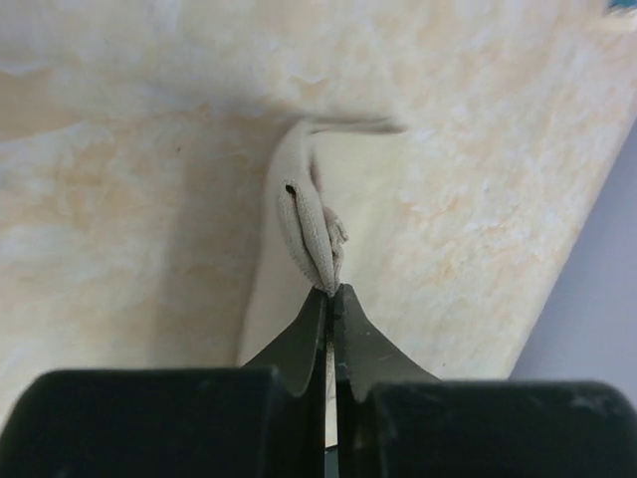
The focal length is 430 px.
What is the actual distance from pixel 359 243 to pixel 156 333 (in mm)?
165

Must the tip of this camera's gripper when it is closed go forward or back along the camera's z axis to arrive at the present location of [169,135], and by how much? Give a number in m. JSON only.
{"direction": "forward", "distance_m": 0.070}

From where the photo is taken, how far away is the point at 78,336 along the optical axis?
0.229 metres

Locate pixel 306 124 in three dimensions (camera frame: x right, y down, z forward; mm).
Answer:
(-8, -71, 270)

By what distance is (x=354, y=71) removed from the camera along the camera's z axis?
27.8 centimetres

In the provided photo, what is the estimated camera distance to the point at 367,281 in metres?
0.374

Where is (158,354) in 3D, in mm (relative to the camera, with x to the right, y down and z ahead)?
(-97, 70, 266)

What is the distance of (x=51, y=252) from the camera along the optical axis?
8.06 inches

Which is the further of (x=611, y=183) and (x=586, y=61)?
(x=611, y=183)

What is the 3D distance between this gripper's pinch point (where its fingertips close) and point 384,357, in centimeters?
6.6

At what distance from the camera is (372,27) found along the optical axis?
27.3 centimetres

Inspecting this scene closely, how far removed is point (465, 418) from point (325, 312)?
3.34 inches

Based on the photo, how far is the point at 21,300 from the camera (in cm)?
20.4

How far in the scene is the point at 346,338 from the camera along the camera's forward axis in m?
0.096

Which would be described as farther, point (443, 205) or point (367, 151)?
point (443, 205)

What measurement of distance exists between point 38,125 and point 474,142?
1.132ft

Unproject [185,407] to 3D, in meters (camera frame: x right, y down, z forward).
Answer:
(-0.010, 0.012, 0.032)

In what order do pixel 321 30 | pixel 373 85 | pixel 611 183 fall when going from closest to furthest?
pixel 321 30 < pixel 373 85 < pixel 611 183

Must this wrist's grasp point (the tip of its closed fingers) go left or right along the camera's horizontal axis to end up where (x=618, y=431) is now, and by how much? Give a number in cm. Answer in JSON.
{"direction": "right", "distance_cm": 1.6}

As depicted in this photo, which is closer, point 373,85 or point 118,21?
point 118,21

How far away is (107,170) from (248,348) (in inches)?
6.29

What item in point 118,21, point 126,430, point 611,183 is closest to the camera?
point 126,430

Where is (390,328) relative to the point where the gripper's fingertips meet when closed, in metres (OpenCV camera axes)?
(0.068, 0.070, 0.281)

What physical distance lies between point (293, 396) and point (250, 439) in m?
0.011

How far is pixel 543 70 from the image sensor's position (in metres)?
0.432

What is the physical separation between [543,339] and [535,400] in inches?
34.52

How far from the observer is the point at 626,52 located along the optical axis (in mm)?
551
